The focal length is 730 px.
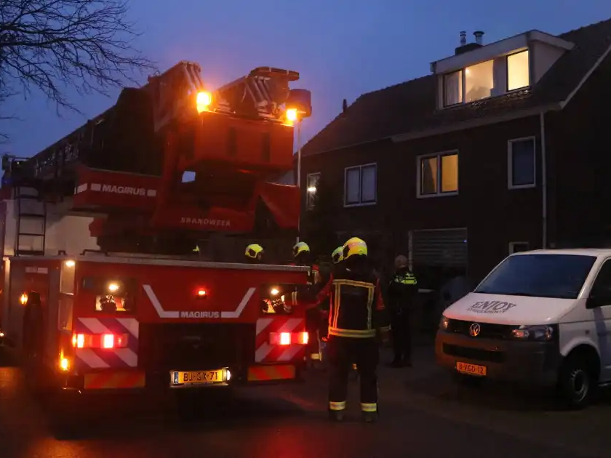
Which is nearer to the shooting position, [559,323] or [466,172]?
[559,323]

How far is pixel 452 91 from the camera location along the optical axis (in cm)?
2159

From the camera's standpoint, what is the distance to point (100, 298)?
6706 mm

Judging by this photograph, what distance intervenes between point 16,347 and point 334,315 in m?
4.63

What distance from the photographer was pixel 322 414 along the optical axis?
8.07 meters

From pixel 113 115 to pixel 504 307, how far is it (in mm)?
5306

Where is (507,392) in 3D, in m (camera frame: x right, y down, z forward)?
(2.69, 2.18, 9.71)

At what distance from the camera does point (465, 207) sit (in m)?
20.1

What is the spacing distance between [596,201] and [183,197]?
13861mm

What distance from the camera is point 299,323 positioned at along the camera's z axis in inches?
308

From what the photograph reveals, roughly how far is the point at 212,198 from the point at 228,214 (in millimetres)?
317

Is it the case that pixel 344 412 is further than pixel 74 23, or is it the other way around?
pixel 74 23

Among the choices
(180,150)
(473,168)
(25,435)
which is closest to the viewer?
(25,435)

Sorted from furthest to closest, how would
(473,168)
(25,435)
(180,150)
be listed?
1. (473,168)
2. (180,150)
3. (25,435)

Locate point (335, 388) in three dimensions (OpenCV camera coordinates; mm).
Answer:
(312, 1652, 7524)

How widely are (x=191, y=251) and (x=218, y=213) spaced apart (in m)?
1.03

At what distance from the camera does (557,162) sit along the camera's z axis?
59.0 ft

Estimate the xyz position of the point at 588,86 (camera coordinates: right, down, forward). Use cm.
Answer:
(736, -370, 1902)

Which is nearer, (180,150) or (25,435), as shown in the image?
(25,435)

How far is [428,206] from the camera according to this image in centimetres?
2119

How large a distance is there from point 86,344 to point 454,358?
15.1 feet

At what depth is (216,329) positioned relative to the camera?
289 inches

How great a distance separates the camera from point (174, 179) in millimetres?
8216
